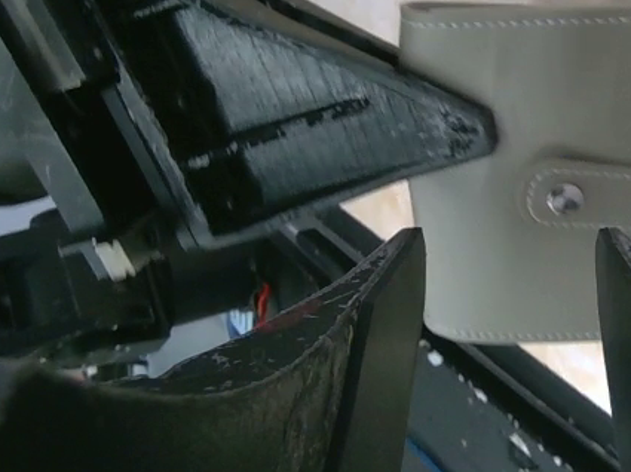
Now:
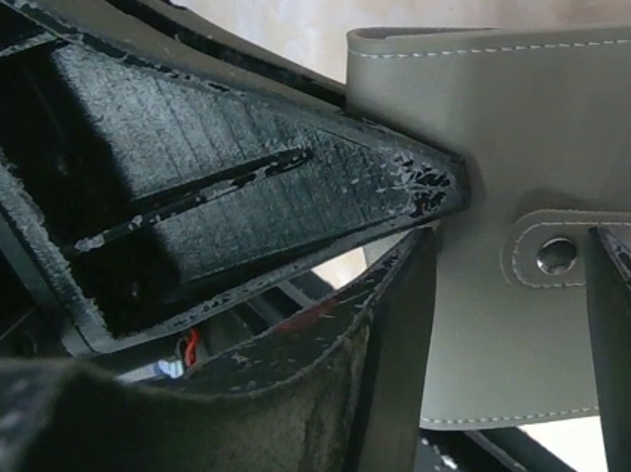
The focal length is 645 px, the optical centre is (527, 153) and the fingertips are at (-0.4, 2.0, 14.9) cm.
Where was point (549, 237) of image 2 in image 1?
[560, 183]
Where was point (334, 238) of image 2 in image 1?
[384, 172]
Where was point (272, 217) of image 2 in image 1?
[336, 152]
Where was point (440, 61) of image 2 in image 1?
[473, 31]
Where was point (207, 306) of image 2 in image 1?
[283, 218]
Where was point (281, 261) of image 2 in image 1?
[341, 187]
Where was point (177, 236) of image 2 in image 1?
[262, 162]
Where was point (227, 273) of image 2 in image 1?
[299, 195]
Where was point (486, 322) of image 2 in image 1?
[503, 250]
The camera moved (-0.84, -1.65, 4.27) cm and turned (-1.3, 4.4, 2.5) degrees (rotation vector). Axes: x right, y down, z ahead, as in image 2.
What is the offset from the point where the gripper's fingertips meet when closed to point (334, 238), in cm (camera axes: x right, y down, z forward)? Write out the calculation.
Same point in image 1: (384, 172)
Lens distortion: small
With the camera's turn undone = (384, 172) rotated by (1.3, -4.4, -2.5) degrees = (332, 165)
Parallax in y = 165 - 238 = -73 px
Pixels from centre = 165 - 153 = 12 px
Depth = (focal length · move down - pixels from centre · move ahead) / parallax = (645 · (-1.65) - 12 · 4.27) / (-73) = (-1064.25 - 51.24) / (-73) = -1115.49 / (-73) = 15.3 cm
Right of the camera = (x - centre x) · depth / focal length = (334 - 527) · 15.3 / 645 = -4.6 cm
Down from the camera = (y - centre y) · depth / focal length = (238 - 153) · 15.3 / 645 = 2.0 cm
Offset = (right, down, depth) - fingertips = (-4.6, 2.0, 15.3) - (-0.4, 2.0, 14.9) = (-4.2, 0.0, 0.4) cm
Between the fingers? maybe
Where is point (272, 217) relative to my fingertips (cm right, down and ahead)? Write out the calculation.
Same point in image 1: (336, 152)
Lens distortion: small
With the camera's turn undone = (336, 152) rotated by (1.3, -4.4, -2.5) degrees = (281, 147)
Parallax in y = 147 - 217 = -70 px
Pixels from centre = 147 - 153 = -6 px
Depth = (focal length · move down - pixels from centre · move ahead) / parallax = (645 · (-1.65) - (-6) · 4.27) / (-70) = (-1064.25 - (-25.62)) / (-70) = -1038.63 / (-70) = 14.8 cm
Right of the camera = (x - centre x) · depth / focal length = (272 - 527) · 14.8 / 645 = -5.9 cm
Down from the camera = (y - centre y) · depth / focal length = (217 - 153) · 14.8 / 645 = 1.5 cm
Offset = (right, down, depth) - fingertips = (-5.9, 1.5, 14.8) - (-0.4, 2.0, 14.9) = (-5.5, -0.5, -0.1) cm
Between the fingers? no
